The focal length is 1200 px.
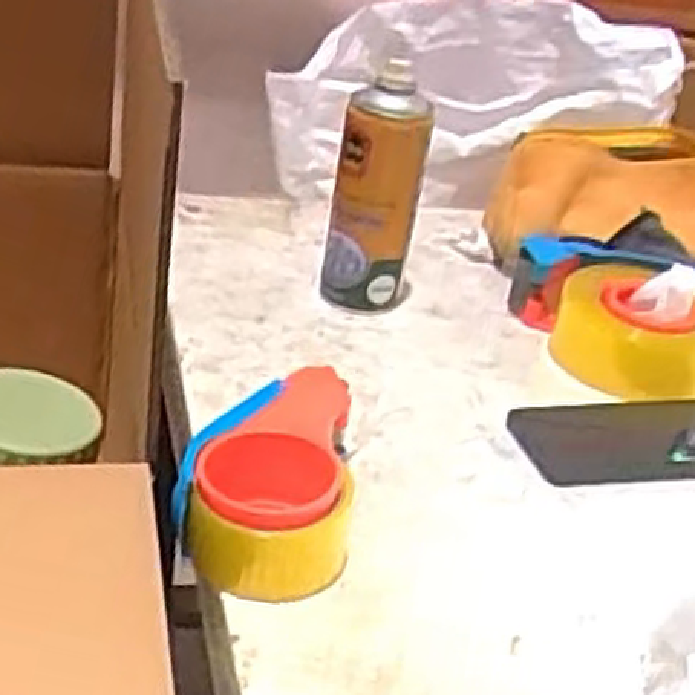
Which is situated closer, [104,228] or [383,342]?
[383,342]

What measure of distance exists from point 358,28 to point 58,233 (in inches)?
15.94

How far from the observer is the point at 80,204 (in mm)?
1018

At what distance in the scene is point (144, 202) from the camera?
998 mm

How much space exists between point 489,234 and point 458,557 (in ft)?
1.419

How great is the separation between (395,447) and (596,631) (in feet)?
0.652

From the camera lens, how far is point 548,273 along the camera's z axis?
0.949 metres

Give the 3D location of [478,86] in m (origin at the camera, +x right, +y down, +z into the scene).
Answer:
(0.144, -0.288, 1.369)

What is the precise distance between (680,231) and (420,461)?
388 mm

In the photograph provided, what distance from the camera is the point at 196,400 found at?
81.0 cm

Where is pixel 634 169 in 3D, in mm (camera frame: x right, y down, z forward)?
(251, -155, 1080)

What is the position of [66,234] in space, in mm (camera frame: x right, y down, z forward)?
(-239, -95, 1021)

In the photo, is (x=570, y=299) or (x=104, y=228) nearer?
(x=570, y=299)

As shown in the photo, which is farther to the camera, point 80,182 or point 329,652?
point 80,182

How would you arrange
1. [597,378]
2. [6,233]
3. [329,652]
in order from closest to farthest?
[329,652]
[597,378]
[6,233]

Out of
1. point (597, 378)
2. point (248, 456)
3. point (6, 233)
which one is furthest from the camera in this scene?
point (6, 233)

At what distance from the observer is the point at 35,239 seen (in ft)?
3.310

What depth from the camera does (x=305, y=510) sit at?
0.617 meters

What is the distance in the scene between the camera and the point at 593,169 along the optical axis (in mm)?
1052

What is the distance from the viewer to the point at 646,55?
123.0 cm

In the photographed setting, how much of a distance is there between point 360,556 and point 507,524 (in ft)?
0.323

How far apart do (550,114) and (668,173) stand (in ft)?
0.464

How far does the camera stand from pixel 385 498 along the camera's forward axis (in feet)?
2.449
